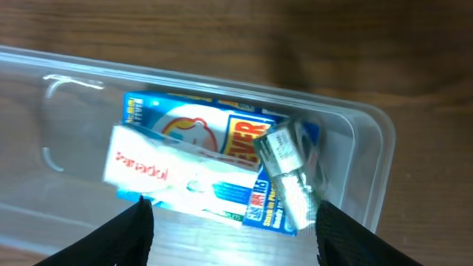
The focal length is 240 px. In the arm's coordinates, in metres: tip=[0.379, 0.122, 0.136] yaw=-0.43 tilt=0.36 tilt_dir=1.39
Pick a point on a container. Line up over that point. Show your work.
Container: at (63, 91)
Spot straight below the gripper: (246, 167)
Gap right in the picture: about -0.199 m
Gap up in the picture: about 0.066 m
Picture right, in the arm's axes = (cos(yaw), sin(yaw)) = (cos(-0.43), sin(-0.43)) = (0.909, -0.417)
Picture up, in the arm's axes = (-sin(yaw), cos(yaw)) = (0.417, 0.909)
Move = gap right * picture right + gap up * picture up = -0.199 * (0.909, -0.417) + 0.066 * (0.417, 0.909) = (-0.153, 0.143) m
Target = tip + move = (0.379, 0.122) + (-0.153, 0.143) = (0.226, 0.265) m
Distance to move = sqrt((-0.153)^2 + 0.143^2) = 0.209 m
Lined up to begin with (within 0.02 m)? 0.209 >= 0.02, so no
